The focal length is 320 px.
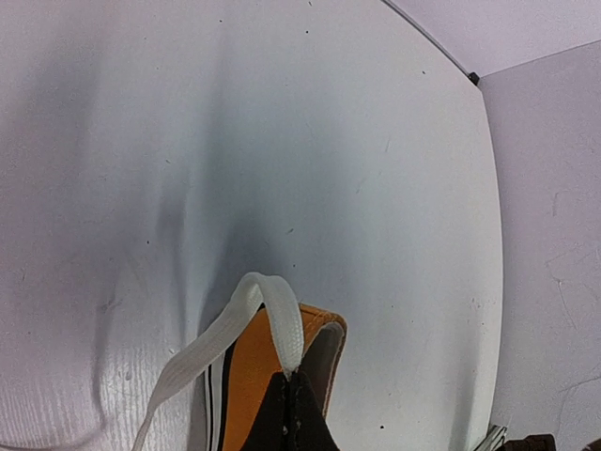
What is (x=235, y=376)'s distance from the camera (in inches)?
6.14

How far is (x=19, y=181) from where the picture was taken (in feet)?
0.406

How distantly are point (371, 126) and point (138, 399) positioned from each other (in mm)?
294

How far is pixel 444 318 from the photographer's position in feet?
1.141

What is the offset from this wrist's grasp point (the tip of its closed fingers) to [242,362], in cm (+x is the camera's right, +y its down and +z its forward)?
(-2.6, 2.3, 6.2)

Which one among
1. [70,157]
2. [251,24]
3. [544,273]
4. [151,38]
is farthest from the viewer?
[544,273]

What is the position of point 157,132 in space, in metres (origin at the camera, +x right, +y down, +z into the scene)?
(-0.081, -0.052, 0.174)

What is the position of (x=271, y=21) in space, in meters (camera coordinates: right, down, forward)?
(-0.018, -0.170, 0.238)

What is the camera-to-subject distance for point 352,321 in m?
0.252

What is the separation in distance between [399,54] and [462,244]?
0.266 m

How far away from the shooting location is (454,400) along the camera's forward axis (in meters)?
0.360

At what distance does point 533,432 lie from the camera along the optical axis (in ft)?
1.306

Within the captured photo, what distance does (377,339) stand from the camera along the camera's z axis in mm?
269

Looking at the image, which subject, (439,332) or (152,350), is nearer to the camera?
(152,350)

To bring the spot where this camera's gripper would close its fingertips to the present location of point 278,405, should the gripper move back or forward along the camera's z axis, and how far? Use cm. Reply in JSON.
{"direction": "back", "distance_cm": 2.2}

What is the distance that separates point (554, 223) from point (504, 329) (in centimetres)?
22.2

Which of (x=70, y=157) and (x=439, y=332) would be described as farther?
(x=439, y=332)

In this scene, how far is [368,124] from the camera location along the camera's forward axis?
29.4 centimetres

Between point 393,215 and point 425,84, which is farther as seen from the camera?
point 425,84

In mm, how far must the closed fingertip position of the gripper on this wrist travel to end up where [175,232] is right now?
115

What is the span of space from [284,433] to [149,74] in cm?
19.9

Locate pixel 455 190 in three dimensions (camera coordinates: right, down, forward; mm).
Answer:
(225, -40, 400)

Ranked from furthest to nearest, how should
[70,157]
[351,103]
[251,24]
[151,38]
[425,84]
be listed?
[425,84], [351,103], [251,24], [151,38], [70,157]

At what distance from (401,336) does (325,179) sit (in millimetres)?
174

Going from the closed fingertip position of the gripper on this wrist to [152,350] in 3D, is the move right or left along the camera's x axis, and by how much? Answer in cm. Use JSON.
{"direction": "left", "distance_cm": 7.9}

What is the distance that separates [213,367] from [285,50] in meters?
0.244

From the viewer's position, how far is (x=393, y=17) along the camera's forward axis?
37.2cm
